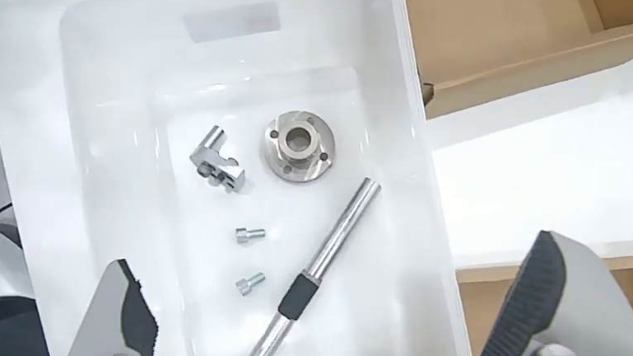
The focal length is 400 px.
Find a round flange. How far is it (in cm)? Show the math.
Position in the image: (296, 142)
Edges: (262, 146), (334, 146)
Size in pixels = 334 − 262 = 72 px
Physical size ≈ 5.7 cm
Depth = focal length × physical size / size in pixels = 400 × 5.7 / 72 = 31.7 cm
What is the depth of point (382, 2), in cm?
24.6
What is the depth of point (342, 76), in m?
0.327
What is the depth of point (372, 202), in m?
0.322
